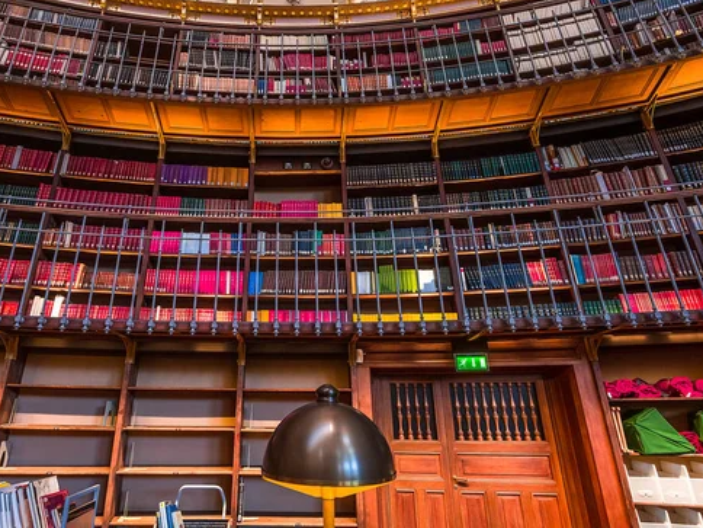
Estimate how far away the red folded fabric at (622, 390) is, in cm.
307.6
